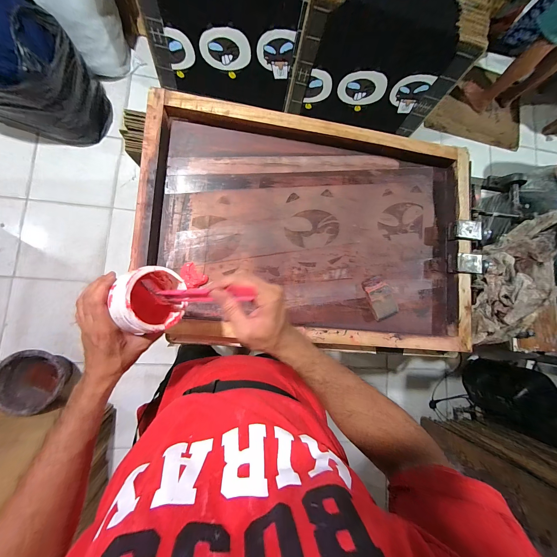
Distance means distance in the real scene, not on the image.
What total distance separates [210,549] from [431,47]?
67.54 inches

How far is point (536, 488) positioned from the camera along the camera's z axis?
911mm

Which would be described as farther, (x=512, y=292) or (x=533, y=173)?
(x=533, y=173)

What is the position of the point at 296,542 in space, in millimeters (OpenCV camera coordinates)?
(13, 193, 175)

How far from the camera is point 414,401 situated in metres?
1.47

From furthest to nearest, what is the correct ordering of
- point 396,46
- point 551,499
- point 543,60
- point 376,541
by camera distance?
1. point 543,60
2. point 396,46
3. point 551,499
4. point 376,541

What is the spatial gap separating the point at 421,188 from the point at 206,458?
32.10 inches

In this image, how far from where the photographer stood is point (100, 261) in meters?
1.25

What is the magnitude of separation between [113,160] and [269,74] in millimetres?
936

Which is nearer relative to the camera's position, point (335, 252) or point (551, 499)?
point (335, 252)

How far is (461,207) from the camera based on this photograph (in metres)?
0.67

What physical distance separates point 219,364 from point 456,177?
0.80 m

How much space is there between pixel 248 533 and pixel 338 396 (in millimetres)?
172

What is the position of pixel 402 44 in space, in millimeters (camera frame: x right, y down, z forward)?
(575, -1080, 1108)

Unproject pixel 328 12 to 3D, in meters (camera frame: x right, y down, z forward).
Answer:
(0.210, -1.121, 1.010)

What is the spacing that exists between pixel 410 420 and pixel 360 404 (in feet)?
0.23

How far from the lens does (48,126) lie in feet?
3.64

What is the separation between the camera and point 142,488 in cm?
22.2

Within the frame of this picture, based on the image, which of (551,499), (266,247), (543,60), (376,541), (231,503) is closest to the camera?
(376,541)

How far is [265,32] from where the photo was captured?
110.4 cm

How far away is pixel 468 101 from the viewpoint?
1.83 m

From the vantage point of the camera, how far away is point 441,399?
148.4 cm

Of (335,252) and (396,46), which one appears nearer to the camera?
(335,252)
